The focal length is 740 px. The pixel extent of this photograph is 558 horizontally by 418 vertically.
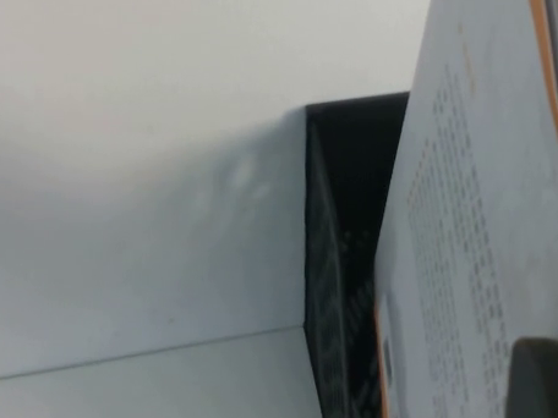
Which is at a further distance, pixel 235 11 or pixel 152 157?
pixel 152 157

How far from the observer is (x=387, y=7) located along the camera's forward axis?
0.34m

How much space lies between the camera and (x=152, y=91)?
37.0 centimetres

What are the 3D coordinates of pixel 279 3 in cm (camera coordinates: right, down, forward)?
(0.0, -9.3, 33.4)

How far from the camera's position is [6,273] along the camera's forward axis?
495mm

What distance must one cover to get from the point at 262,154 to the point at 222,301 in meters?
0.18

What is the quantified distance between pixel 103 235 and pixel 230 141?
0.12 meters

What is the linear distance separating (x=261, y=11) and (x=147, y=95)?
76 millimetres

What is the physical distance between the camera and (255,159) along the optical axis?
425 mm

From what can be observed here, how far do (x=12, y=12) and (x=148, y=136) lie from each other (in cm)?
9.8

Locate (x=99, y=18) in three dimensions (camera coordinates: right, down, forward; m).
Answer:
(-0.079, -0.084, 0.330)

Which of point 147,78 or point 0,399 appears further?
point 0,399

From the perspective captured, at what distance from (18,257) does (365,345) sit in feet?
0.77

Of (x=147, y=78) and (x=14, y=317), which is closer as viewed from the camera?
(x=147, y=78)

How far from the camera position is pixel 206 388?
2.020 feet

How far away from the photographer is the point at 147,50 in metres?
0.35

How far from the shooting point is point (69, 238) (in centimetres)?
47.0

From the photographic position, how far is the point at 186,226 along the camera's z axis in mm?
474

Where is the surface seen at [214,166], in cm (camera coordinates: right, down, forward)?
(-3.7, -2.4, 42.6)

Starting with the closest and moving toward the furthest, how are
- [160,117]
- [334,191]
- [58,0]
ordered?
[58,0]
[160,117]
[334,191]

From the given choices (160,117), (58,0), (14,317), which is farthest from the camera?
(14,317)

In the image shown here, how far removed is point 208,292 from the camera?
55.5 cm

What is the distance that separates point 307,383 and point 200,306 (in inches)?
4.70
